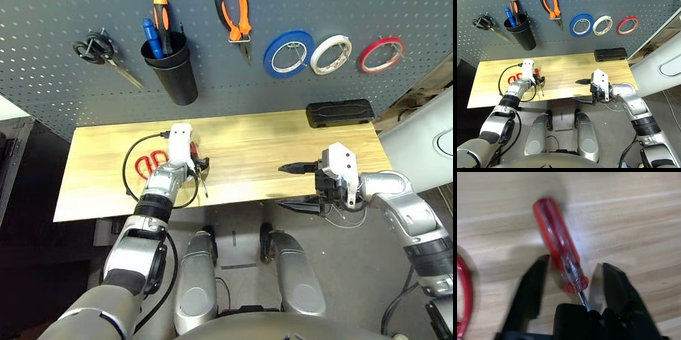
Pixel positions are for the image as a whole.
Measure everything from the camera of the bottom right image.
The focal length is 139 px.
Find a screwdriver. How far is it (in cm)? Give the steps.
Position in the image: (558, 238)
Opposite edges: (552, 259), (576, 250)
Size in the image = √((576 - 552)² + (259 - 250)²) = 26 px
Physical size ≈ 2.1 cm
Depth = focal length · physical size / size in the image = 139 · 2.1 / 26 = 11.2 cm
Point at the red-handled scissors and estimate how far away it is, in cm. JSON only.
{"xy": [467, 295], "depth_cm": 11.9}
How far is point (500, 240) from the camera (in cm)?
12.7
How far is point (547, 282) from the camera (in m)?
0.130
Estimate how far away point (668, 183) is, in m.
0.146
